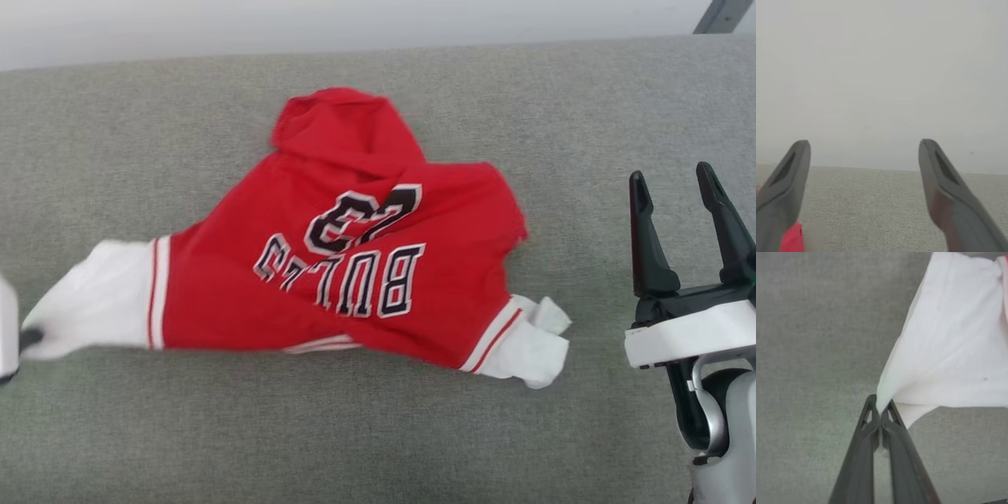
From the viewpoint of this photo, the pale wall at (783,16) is 0.47 m away.
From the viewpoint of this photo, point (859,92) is 0.54 m away.
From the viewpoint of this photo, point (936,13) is 0.47 m away.
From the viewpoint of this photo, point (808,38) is 0.49 m away.
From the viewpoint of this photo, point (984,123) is 0.57 m away.
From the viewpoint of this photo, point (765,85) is 0.53 m away.
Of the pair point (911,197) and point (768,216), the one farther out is point (911,197).
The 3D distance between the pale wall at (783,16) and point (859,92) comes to 0.21 m.
